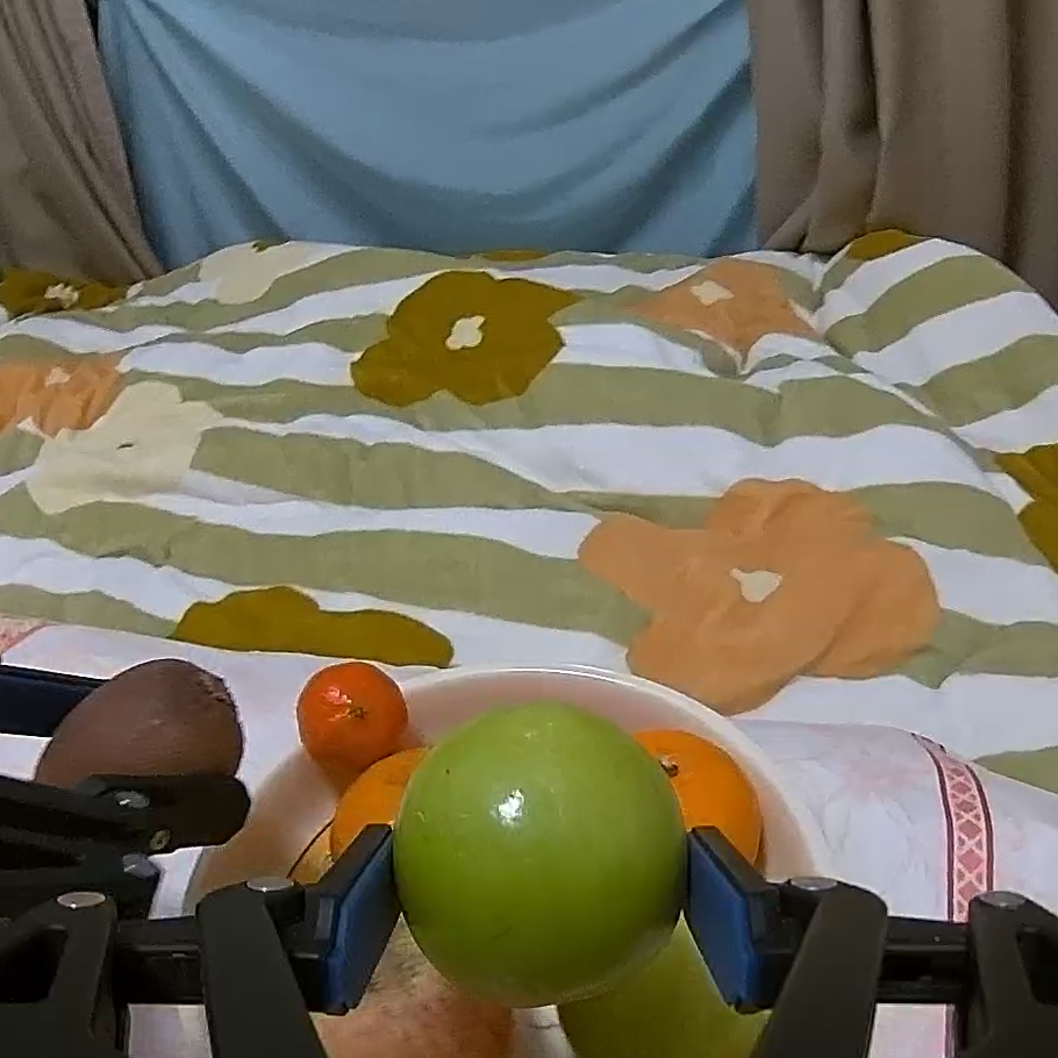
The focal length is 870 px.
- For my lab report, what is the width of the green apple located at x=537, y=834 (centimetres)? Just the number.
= 4
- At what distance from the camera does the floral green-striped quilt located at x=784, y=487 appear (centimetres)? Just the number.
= 72
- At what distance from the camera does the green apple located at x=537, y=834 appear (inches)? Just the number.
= 5
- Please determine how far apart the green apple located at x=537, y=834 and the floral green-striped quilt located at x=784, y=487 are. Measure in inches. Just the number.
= 26
